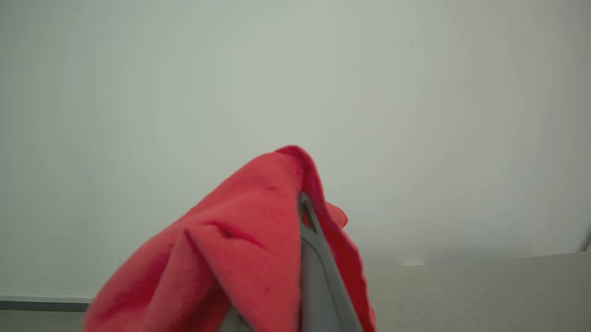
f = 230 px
Compute the norm of the vector from pixel (487, 317) to pixel (71, 156). (Unit: m) Answer: 0.959 metres
depth from camera for pixel (71, 156)
(Unit: m) Answer: 0.557 metres
Which lies at the greater depth: pixel (487, 317) or pixel (75, 13)? Answer: Pixel (75, 13)
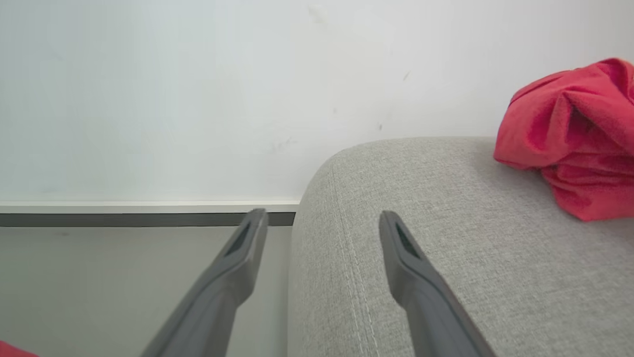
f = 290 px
Compute the norm of the vector from pixel (338, 258) to pixel (39, 290). (Unit: m) Answer: 0.625 metres
depth from camera for pixel (574, 104)
(Unit: m) Answer: 0.157 metres
Which lies at the greater depth: pixel (359, 223) or pixel (39, 290)? Answer: Pixel (39, 290)
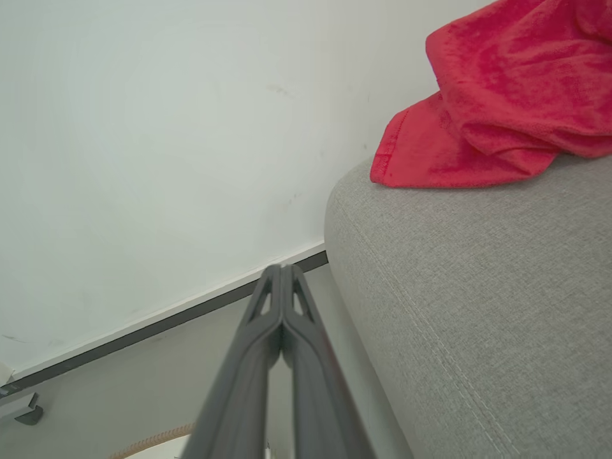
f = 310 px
Compute the norm of the vector from pixel (543, 291) to pixel (514, 214). (Unit: m) Answer: 0.071 metres
depth from camera for pixel (499, 373)
(Unit: m) Answer: 0.179 metres
Which lies at the greater depth: pixel (361, 46) or pixel (444, 375)? Answer: Pixel (361, 46)
